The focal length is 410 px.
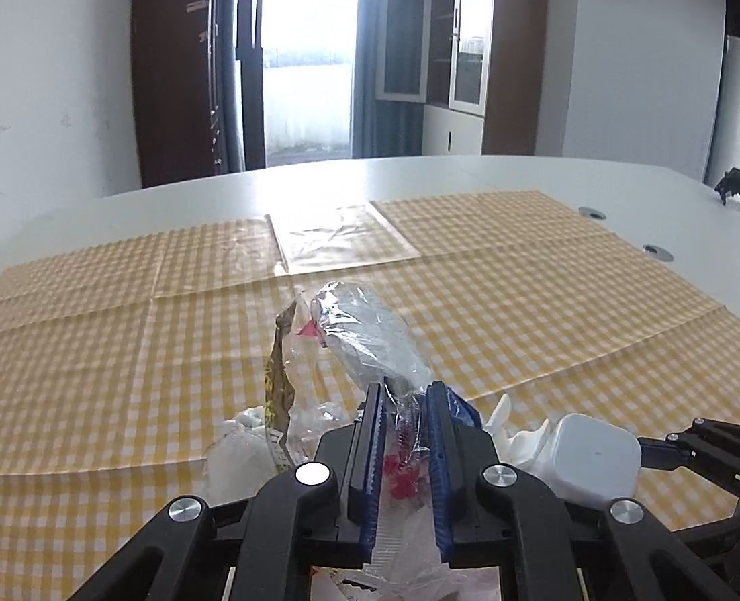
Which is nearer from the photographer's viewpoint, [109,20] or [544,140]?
[109,20]

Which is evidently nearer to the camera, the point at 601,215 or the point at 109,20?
the point at 601,215

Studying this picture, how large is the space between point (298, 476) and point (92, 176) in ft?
5.624

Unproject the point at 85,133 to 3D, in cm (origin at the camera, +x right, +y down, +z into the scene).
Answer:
(-110.7, -63.1, 121.9)

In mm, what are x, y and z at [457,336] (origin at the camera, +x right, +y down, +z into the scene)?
(90, 38, 422)

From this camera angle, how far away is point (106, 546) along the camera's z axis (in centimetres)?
21.0

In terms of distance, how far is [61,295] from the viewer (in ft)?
1.618

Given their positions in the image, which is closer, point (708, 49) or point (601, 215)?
point (601, 215)

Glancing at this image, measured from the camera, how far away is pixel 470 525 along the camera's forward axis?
0.069 meters

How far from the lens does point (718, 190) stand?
101.7 cm

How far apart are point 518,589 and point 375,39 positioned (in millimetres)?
3197

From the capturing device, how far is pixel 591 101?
2036 millimetres

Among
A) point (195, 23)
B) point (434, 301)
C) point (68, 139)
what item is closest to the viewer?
point (434, 301)

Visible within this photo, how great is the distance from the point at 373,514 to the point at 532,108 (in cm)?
271.2

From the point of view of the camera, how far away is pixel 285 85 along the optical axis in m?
2.804

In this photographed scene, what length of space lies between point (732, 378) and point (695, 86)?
321.9 cm

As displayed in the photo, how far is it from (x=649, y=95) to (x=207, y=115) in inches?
111.09

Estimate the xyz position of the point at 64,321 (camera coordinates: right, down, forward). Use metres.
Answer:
(-0.403, 0.028, 0.435)

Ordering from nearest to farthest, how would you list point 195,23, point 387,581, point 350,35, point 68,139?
1. point 387,581
2. point 68,139
3. point 195,23
4. point 350,35

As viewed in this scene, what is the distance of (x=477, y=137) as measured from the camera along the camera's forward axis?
240.4cm

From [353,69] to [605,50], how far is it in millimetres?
1781

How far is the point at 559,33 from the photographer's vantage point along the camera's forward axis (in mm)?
1917

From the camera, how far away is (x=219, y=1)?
6.882ft
